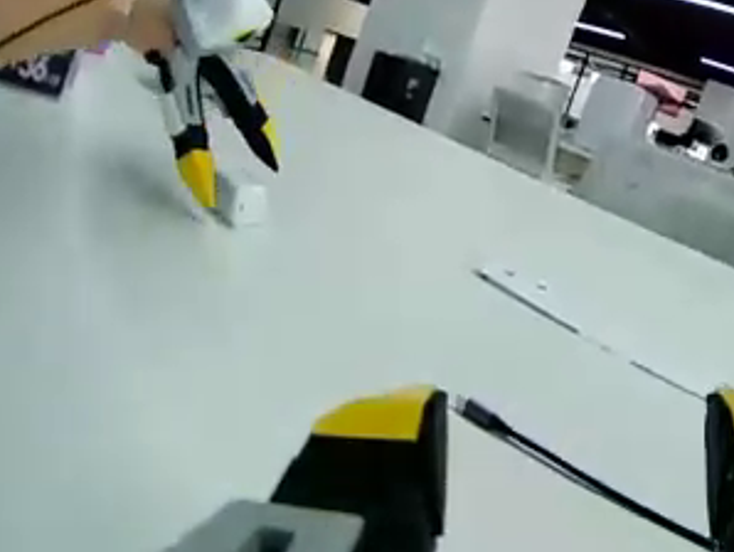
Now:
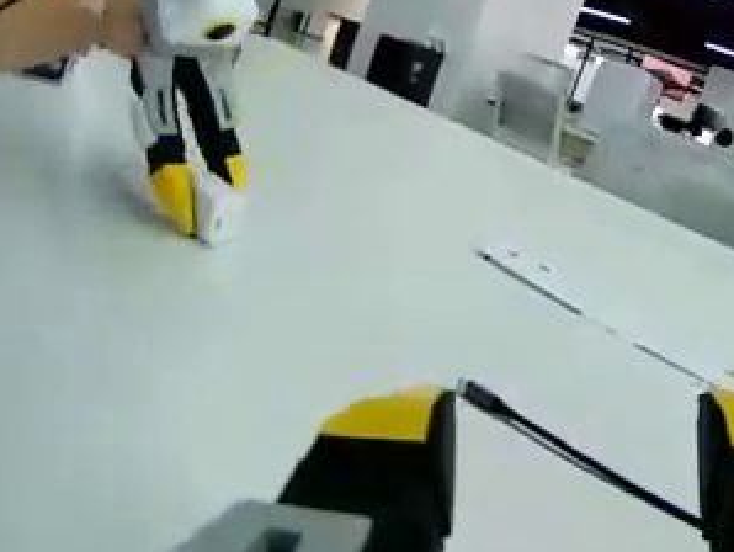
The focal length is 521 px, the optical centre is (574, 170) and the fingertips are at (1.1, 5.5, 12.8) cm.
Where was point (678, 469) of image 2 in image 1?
[675, 484]
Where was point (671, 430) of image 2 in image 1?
[668, 444]
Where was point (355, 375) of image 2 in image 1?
[351, 380]
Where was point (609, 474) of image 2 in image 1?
[605, 489]
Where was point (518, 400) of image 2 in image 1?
[514, 418]
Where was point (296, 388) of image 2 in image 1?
[296, 394]
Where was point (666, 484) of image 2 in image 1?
[663, 499]
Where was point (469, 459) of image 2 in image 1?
[463, 470]
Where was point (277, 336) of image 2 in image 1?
[279, 353]
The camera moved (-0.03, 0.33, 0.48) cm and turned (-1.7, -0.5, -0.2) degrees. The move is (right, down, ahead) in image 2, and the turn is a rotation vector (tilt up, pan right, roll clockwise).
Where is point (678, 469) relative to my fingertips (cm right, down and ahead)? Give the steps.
Match in image 1: (675, 484)
Lens distortion: too large to triangulate
Estimated depth ≈ 26.0 cm
Right of the camera ≈ 6.0 cm
Down from the camera ≈ 17.2 cm
Offset = (right, down, depth) − fingertips = (6.0, 17.2, 26.0) − (1.1, 5.5, 12.8) = (4.9, 11.7, 13.2) cm
Would the fingertips close on that exact spot? no
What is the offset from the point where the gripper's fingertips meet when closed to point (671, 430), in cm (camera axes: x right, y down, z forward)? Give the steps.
Match in image 1: (668, 444)
Lens distortion: too large to triangulate
Estimated depth ≈ 30.0 cm
Right of the camera ≈ 6.2 cm
Down from the camera ≈ 16.6 cm
Offset = (right, down, depth) − fingertips = (6.2, 16.6, 30.0) − (1.1, 5.5, 12.8) = (5.1, 11.1, 17.2) cm
Would the fingertips close on that exact spot? no
